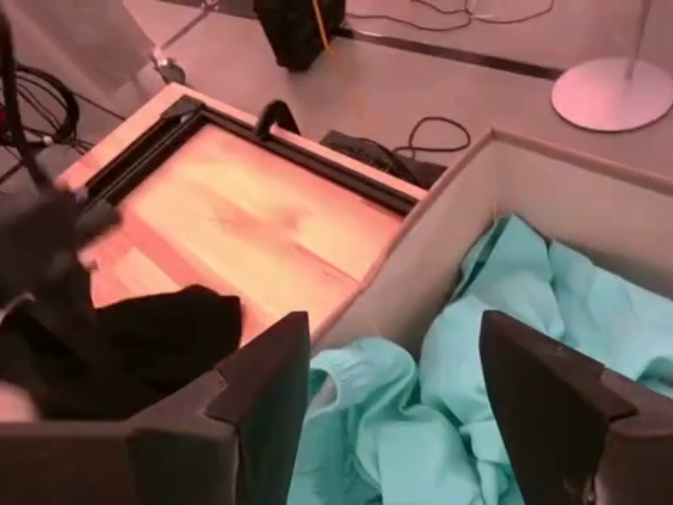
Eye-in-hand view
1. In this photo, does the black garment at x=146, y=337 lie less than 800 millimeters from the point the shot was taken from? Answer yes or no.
Yes.
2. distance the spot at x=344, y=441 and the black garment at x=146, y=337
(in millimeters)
I get 321 millimeters.
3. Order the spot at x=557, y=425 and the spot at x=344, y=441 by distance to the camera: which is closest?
The spot at x=557, y=425 is closer.
